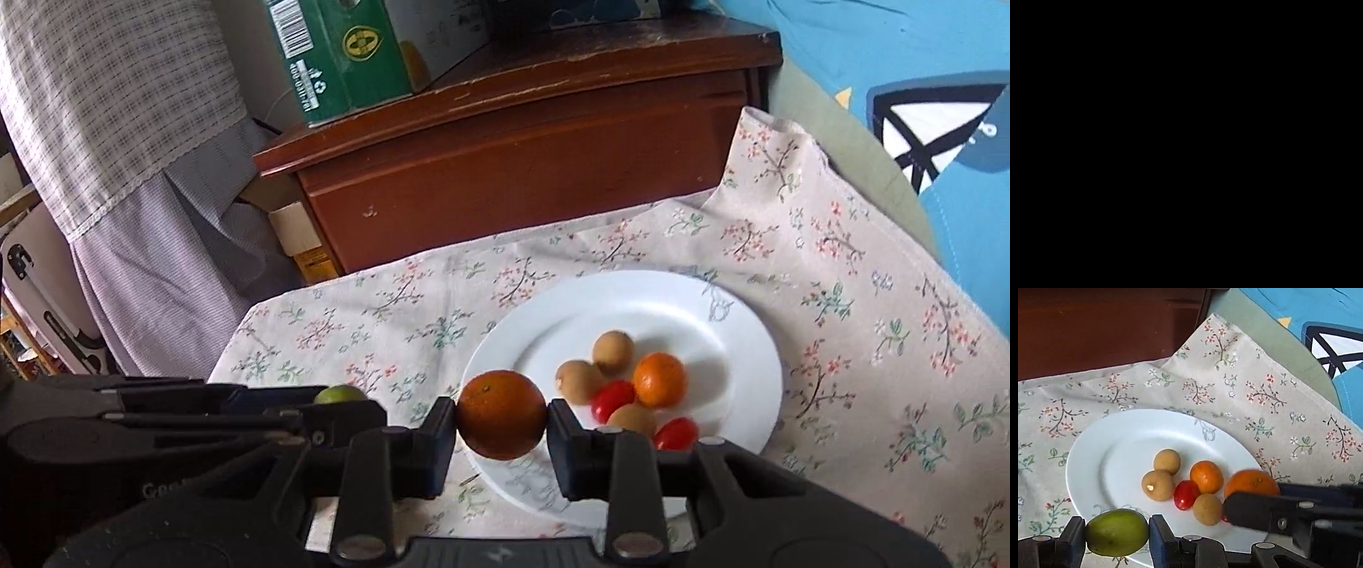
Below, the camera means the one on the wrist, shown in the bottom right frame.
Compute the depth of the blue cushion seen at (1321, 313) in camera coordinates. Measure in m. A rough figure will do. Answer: The distance between the lens and the blue cushion seen at (1321, 313) is 0.36 m.
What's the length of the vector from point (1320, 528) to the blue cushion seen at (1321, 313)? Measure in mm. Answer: distance from point (1320, 528) to the blue cushion seen at (1321, 313) is roughly 319 mm
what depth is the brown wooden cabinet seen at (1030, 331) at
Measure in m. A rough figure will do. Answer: The z-distance from the camera to the brown wooden cabinet seen at (1030, 331) is 0.33 m.
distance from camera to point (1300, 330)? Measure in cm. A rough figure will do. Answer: Point (1300, 330) sits 39 cm from the camera.
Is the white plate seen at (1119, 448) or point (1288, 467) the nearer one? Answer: Looking at the white plate seen at (1119, 448) and point (1288, 467), what sits nearer the lens is the white plate seen at (1119, 448).
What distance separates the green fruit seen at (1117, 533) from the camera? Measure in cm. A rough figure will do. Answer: The camera is separated from the green fruit seen at (1117, 533) by 14 cm.
